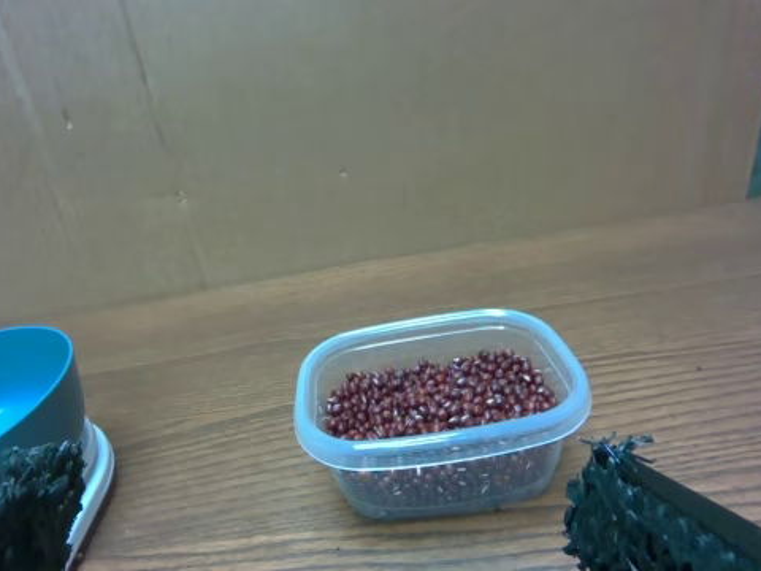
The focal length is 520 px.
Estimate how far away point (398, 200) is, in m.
0.617
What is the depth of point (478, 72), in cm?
55.6
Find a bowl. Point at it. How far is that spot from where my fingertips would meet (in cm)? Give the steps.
Where the fingertips would meet: at (333, 472), depth: about 9.5 cm
Bowl: at (460, 470), depth: about 26.3 cm
Forward = object depth - fingertip depth = 26.3 - 9.5 = 16.8 cm
Right of the fingertips: about 6.5 cm
Down from the fingertips: about 6.1 cm
Distance = sqrt(forward^2 + right^2 + down^2) = sqrt(16.8^2 + 6.5^2 + 6.1^2) = 19.0 cm
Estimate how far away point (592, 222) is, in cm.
63.0
